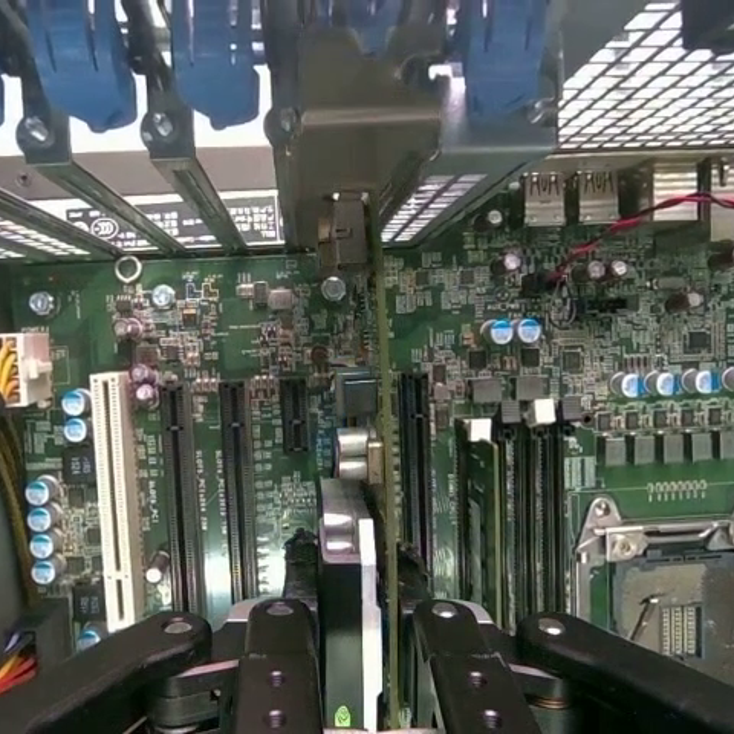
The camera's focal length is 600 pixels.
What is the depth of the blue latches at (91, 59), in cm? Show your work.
Physical span ~ 1.2 cm
Opposite edges: (40, 72), (126, 51)
Span in pixels = sqrt((126 - 40)**2 + (72 - 51)**2) = 89 px
Depth = focal length * physical span / span in pixels = 600 * 1.2 / 89 = 8.1 cm
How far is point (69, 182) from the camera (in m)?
0.112
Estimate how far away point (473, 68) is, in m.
0.087
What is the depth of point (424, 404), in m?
0.204
